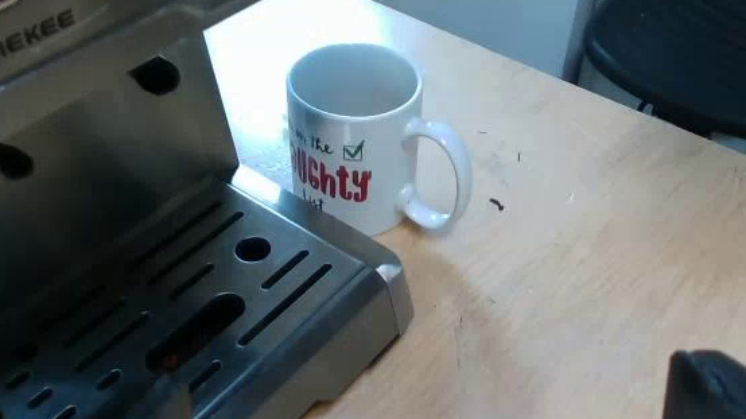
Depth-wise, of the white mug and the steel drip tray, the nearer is the steel drip tray.
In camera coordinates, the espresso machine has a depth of 38.1 centimetres.
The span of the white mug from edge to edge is 10.2 centimetres.
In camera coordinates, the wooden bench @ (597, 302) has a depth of 49.1 centimetres.
